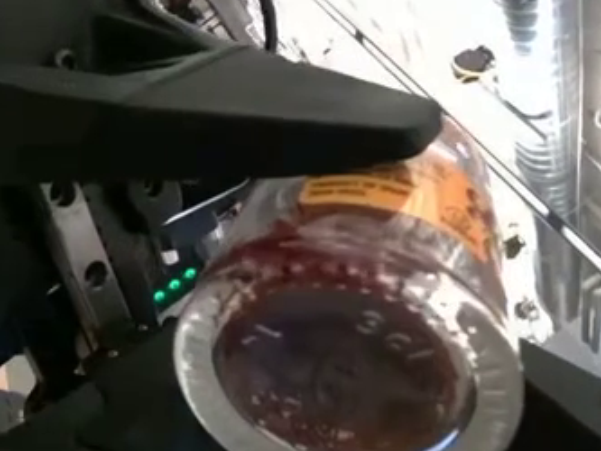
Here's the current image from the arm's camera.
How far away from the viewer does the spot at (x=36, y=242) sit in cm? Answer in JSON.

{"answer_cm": 12}

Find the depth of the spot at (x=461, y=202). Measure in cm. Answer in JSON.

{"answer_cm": 7}

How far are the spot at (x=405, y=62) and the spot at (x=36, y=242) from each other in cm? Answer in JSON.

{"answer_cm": 448}

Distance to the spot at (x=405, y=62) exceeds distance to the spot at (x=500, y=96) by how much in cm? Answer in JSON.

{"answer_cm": 61}

